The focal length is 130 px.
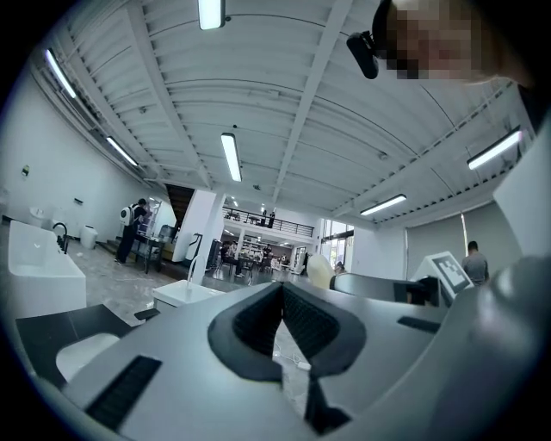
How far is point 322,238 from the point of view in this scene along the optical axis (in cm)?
513.2

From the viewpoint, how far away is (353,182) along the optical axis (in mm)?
2367

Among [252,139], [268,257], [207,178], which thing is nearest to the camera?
[252,139]

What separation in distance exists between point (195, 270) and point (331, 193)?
12.599ft

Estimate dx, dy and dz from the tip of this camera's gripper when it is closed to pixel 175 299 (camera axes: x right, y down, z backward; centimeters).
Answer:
(-68.7, 47.7, -54.2)

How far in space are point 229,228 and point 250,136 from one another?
3631 millimetres

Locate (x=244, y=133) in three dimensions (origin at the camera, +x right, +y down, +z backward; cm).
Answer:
(-51.1, -133.5, -175.1)

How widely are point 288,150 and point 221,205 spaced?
8.358ft

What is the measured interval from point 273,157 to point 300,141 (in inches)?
24.17

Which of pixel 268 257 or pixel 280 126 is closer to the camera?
pixel 280 126

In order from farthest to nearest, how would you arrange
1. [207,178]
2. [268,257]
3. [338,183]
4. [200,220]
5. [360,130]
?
[268,257]
[200,220]
[207,178]
[338,183]
[360,130]

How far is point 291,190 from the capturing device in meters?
3.19

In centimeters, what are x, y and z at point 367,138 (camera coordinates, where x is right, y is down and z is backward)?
(121.2, -110.3, -138.0)

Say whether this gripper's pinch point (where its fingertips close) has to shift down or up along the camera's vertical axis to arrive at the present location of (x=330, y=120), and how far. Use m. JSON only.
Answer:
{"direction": "up", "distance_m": 1.286}

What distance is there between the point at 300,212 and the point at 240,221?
2.32 metres

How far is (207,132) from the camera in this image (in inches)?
70.07

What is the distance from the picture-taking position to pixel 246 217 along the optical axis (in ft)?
15.95

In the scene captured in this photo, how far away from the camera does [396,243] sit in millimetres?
3181

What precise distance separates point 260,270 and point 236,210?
2.37 metres

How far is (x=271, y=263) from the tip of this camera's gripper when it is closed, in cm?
489.8

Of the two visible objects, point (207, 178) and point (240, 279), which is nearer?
point (207, 178)

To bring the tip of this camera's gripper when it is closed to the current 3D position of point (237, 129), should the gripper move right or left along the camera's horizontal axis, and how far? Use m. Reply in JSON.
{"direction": "left", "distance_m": 0.619}

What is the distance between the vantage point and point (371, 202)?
2.94 m

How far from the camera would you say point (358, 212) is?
3646mm

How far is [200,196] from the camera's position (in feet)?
12.02

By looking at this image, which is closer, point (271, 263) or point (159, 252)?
point (159, 252)

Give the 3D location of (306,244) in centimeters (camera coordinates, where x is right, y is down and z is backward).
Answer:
(113.3, 96.7, -502.0)
